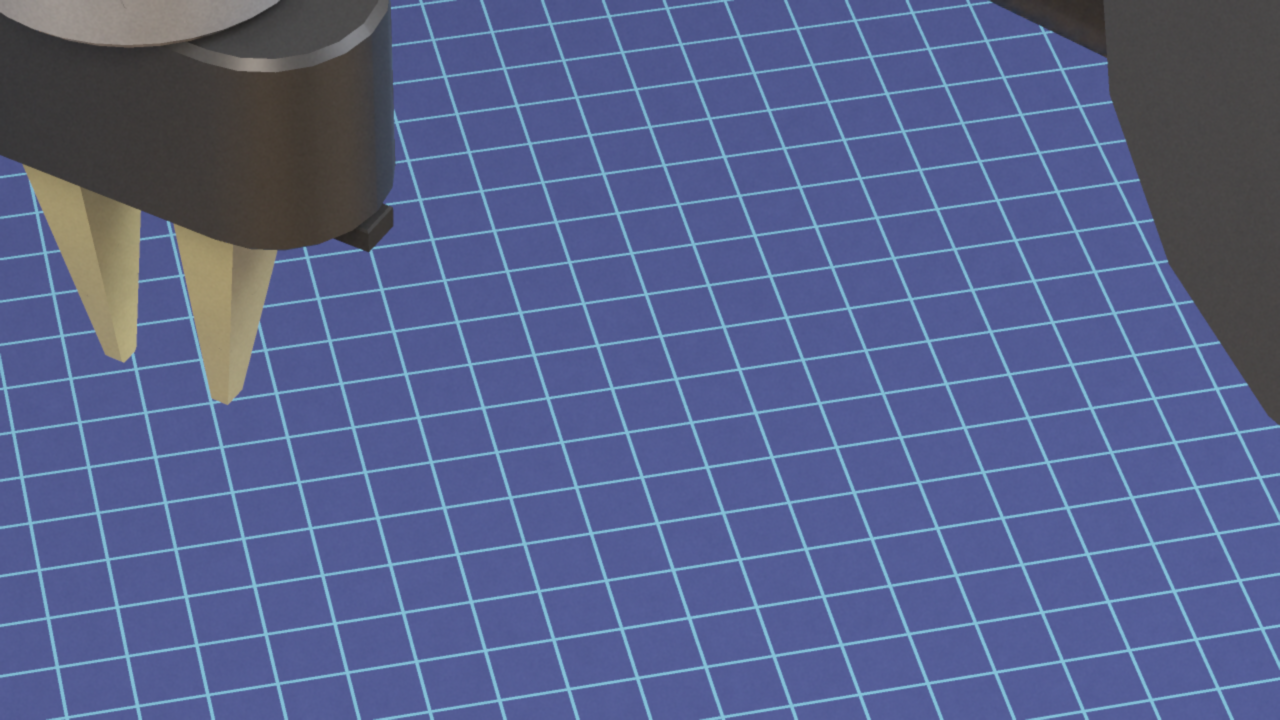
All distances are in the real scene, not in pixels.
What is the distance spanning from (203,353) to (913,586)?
3.804 ft

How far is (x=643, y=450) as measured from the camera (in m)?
2.142

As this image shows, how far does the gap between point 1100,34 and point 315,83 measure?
334mm

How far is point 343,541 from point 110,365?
0.172 metres

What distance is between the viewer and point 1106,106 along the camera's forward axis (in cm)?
234.1

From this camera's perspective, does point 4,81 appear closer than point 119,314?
Yes

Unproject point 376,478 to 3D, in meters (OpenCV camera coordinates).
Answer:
(-0.126, 0.057, 2.125)

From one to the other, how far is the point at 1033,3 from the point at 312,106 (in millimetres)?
324

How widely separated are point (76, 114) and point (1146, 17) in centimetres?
42.0

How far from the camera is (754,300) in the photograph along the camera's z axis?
2.224m

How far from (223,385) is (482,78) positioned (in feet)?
4.642

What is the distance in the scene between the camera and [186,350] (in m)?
2.192

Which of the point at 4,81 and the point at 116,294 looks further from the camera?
the point at 116,294

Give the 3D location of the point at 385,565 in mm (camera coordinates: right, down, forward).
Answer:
(-120, 97, 2082)

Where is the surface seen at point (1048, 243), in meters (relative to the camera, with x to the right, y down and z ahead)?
(0.208, -0.059, 2.258)

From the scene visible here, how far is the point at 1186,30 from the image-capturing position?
49.4cm

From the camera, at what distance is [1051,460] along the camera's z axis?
2139 millimetres

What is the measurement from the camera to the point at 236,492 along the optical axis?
2.117 meters

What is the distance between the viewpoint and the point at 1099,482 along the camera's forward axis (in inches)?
83.79

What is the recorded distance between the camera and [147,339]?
7.209 feet
